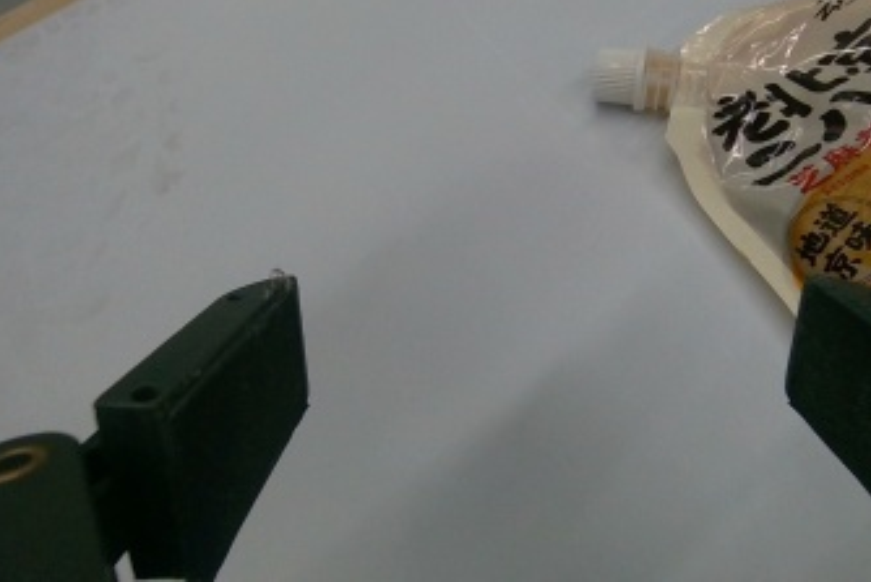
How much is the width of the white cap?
That'd be about 15 millimetres.
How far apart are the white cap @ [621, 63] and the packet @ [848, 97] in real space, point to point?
Somewhere around 66 millimetres.
